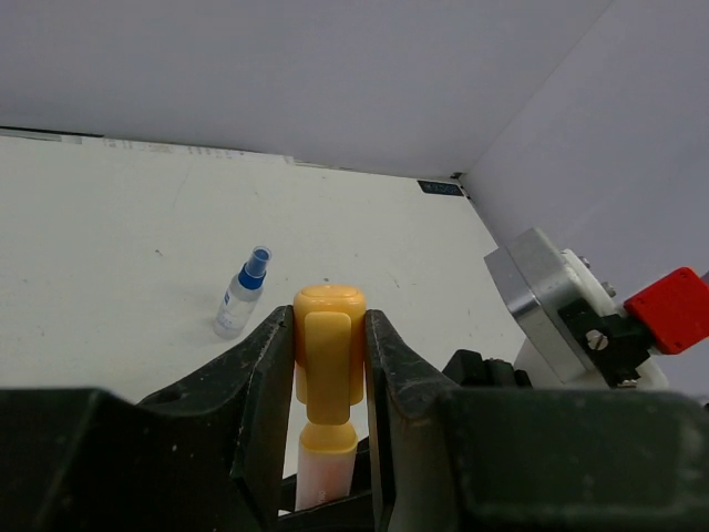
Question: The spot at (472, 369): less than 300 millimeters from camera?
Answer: Yes.

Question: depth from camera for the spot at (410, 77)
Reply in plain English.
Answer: Somewhere near 670 millimeters.

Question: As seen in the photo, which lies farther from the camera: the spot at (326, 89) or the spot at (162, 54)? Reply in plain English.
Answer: That would be the spot at (326, 89).

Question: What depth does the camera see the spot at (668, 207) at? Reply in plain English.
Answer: Maybe 629 millimeters.

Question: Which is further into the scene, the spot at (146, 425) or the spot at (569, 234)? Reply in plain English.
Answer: It would be the spot at (569, 234).

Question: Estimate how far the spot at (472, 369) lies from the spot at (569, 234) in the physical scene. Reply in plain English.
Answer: About 678 millimeters, straight-line.

